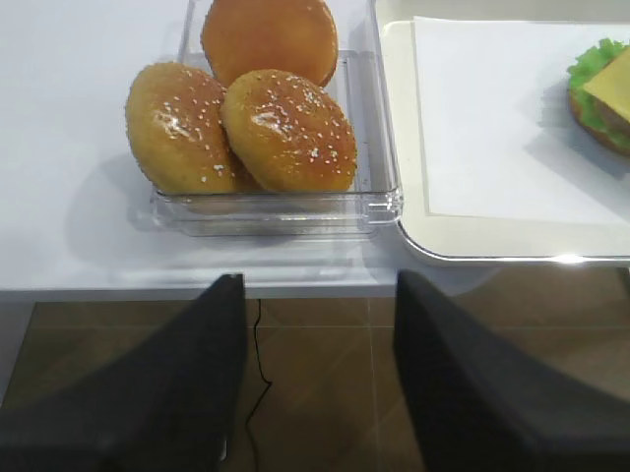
1. Do you have the round golden buns in sight? True or false?
True.
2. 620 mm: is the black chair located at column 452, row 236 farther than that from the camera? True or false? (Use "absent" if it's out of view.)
absent
